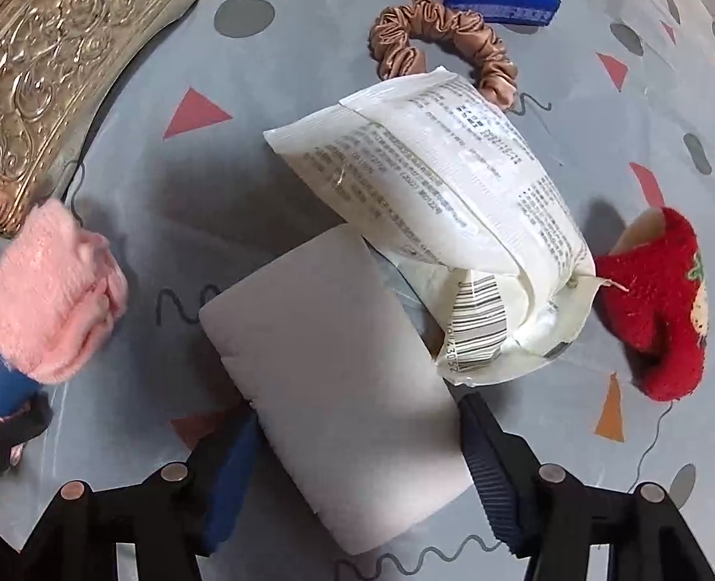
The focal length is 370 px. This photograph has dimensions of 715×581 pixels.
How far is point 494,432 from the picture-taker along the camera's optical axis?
0.094m

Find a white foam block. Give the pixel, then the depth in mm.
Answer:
(334, 398), 106 mm

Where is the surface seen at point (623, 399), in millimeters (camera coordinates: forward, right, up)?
(133, 123, -49)

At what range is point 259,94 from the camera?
0.134m

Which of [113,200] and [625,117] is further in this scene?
[625,117]

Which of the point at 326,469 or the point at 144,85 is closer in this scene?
the point at 326,469

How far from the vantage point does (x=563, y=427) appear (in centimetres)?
12.9

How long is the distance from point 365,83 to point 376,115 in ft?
0.122

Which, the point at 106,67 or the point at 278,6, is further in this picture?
the point at 278,6

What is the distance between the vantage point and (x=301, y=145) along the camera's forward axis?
0.370ft

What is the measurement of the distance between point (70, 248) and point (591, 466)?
0.215 m

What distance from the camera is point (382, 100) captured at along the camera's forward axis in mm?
119

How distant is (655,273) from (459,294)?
0.077m

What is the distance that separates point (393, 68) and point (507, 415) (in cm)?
14.7

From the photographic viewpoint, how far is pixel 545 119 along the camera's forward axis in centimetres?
14.6

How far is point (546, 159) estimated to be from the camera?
14.4 cm

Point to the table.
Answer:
(570,467)

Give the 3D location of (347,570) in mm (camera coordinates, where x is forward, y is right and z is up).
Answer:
(114, -4, -109)

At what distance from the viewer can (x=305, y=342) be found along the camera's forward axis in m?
0.108

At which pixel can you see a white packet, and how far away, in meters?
[430, 181], 0.105 meters
